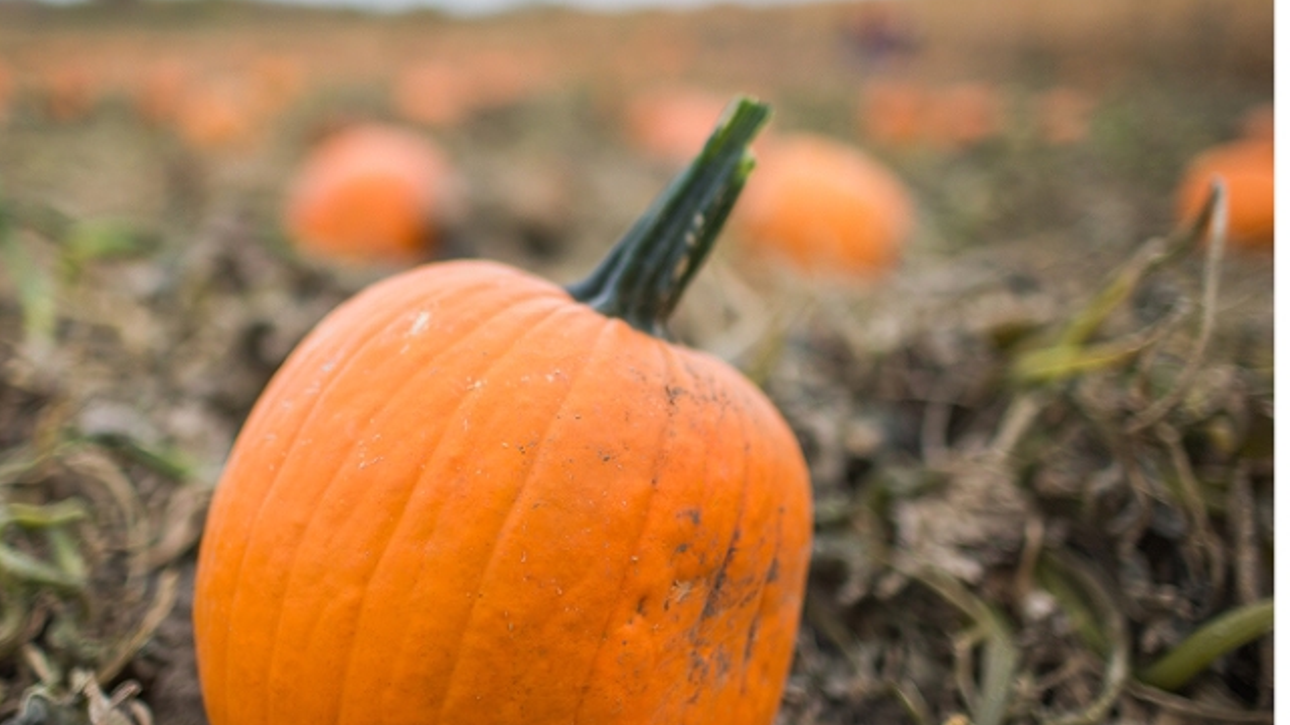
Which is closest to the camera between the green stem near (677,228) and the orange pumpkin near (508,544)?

the orange pumpkin

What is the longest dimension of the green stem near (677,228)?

0.114 meters

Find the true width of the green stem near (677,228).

0.033 meters

